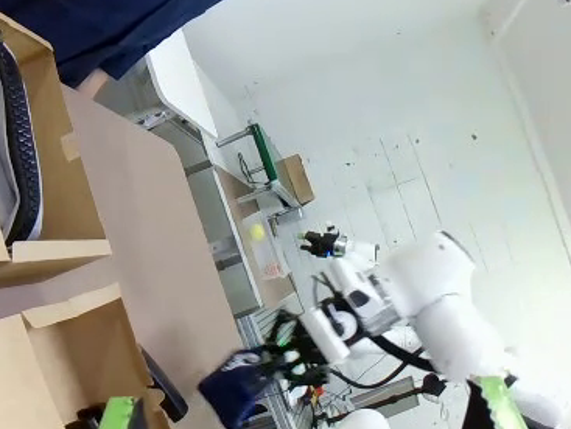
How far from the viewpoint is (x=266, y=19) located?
2913 millimetres

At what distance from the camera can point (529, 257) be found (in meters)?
3.154

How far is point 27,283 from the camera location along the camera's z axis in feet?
1.662

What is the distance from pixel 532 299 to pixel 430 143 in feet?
3.682

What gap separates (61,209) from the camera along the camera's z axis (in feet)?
1.796

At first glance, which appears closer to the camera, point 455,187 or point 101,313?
point 101,313

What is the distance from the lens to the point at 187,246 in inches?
42.84

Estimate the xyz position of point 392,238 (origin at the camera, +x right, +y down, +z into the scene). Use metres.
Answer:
(0.637, 0.139, 3.308)

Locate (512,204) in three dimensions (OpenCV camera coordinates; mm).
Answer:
(1365, -75, 3214)

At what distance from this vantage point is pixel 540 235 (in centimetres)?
316.1

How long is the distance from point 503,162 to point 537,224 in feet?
1.408

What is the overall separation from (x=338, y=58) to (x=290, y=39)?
44.5 centimetres

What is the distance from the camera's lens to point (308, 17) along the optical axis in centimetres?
299.3

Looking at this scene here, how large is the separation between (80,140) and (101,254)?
324 mm

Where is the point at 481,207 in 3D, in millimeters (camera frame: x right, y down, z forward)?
(1171, -53, 3243)

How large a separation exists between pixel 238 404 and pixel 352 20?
9.142ft

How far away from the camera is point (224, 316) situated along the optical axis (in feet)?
3.781

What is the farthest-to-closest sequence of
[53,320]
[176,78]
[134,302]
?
[176,78]
[134,302]
[53,320]

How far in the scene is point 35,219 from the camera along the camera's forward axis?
0.413 meters

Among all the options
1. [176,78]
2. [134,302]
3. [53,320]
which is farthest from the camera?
[176,78]

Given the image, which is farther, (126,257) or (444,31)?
(444,31)

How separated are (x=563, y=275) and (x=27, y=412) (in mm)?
3342

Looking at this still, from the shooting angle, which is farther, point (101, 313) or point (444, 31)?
point (444, 31)
